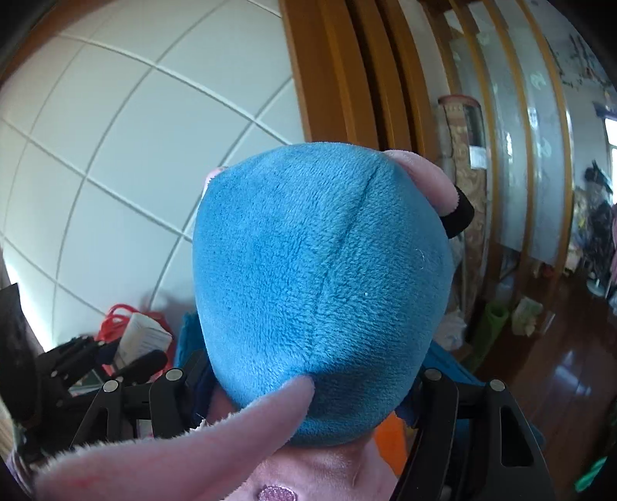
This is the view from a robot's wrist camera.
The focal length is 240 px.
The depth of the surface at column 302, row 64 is 20.2 in.
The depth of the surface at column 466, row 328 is 33.1 in.
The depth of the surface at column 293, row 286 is 2.4 in.
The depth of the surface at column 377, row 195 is 2.4 in.
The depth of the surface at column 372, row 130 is 24.1 in.
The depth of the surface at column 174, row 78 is 19.2 in.
